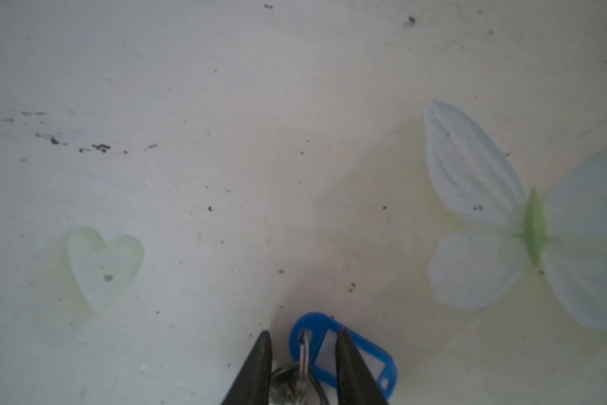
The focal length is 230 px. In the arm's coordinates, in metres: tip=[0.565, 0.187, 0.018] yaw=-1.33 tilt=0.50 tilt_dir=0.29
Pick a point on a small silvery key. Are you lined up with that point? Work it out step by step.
Small silvery key: pixel (283, 382)
Spot straight below the gripper: (300, 338)
Error right in the picture ≈ -0.007 m
Error up in the picture ≈ -0.015 m
Picture right, in the arm's axes = (cos(yaw), sin(yaw)) = (cos(-1.33), sin(-1.33)) = (0.238, -0.971)
Picture up, in the arm's axes = (-sin(yaw), cos(yaw)) = (0.971, 0.238)
Move = error right × picture right + error up × picture up = -0.007 × (0.238, -0.971) + (-0.015) × (0.971, 0.238) = (-0.016, 0.003) m
Target = tip + move = (0.565, 0.187) + (-0.016, 0.003) = (0.549, 0.190) m
Length of the move = √((-0.016)² + 0.003²) = 0.016 m
Lined up (within 0.02 m)? 0.016 < 0.02, so yes
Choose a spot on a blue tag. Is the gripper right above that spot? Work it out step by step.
Blue tag: pixel (313, 319)
Spot straight below the gripper: (300, 338)
Error right in the picture ≈ 0.006 m
Error up in the picture ≈ 0.007 m
Picture right, in the arm's axes = (cos(yaw), sin(yaw)) = (cos(-1.33), sin(-1.33)) = (0.238, -0.971)
Picture up, in the arm's axes = (-sin(yaw), cos(yaw)) = (0.971, 0.238)
Move = error right × picture right + error up × picture up = 0.006 × (0.238, -0.971) + 0.007 × (0.971, 0.238) = (0.008, -0.004) m
Target = tip + move = (0.565, 0.187) + (0.008, -0.004) = (0.573, 0.183) m
Length of the move = √(0.008² + (-0.004)²) = 0.009 m
Lined up (within 0.02 m)? 0.009 < 0.02, so yes
